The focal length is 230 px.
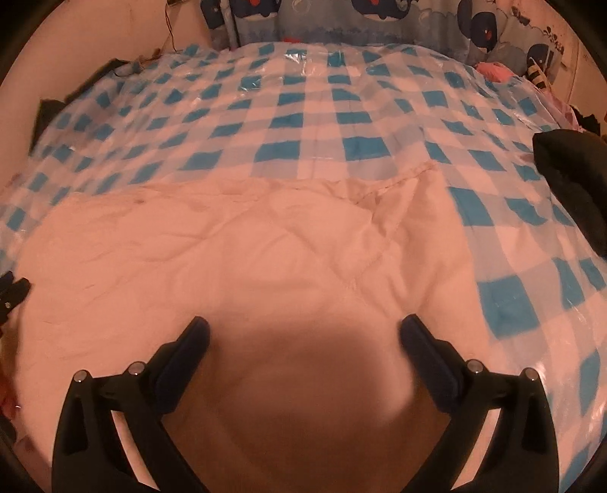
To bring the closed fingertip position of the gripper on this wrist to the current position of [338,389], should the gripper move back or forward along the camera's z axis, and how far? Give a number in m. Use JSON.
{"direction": "back", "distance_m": 0.030}

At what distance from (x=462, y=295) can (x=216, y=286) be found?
14.7 cm

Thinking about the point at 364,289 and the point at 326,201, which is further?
the point at 326,201

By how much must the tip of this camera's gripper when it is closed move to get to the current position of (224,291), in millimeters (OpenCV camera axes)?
(-50, -14, 4)

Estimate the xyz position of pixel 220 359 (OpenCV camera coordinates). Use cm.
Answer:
(-4.5, 5.7, 11.1)

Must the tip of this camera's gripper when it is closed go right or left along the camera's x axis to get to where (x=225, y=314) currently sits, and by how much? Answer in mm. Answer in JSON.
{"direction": "left", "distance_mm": 47}

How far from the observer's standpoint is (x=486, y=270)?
153mm

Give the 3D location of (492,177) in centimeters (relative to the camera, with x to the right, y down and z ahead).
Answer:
(25.8, -10.5, 23.3)

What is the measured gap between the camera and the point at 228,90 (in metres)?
0.46

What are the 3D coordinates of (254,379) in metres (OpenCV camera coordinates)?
(-0.026, 0.064, 0.105)

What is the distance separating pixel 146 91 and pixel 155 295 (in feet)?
2.38

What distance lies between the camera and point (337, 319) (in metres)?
0.12

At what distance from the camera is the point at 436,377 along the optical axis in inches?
2.66

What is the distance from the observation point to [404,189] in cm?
15.5

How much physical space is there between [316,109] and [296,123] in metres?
0.07

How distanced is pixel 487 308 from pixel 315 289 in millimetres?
137

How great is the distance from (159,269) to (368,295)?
0.468 feet

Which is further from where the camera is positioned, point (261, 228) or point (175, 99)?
point (175, 99)

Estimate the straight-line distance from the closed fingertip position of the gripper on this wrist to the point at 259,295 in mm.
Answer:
30

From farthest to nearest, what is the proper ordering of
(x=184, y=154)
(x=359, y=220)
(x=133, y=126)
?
(x=133, y=126), (x=184, y=154), (x=359, y=220)

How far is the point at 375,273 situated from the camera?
0.13 metres

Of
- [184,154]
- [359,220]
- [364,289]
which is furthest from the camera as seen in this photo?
[184,154]

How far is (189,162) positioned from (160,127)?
0.27m

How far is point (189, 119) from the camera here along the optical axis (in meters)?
0.42

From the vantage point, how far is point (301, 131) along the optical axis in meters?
0.32

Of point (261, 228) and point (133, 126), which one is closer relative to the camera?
point (261, 228)

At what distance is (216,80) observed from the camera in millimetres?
487
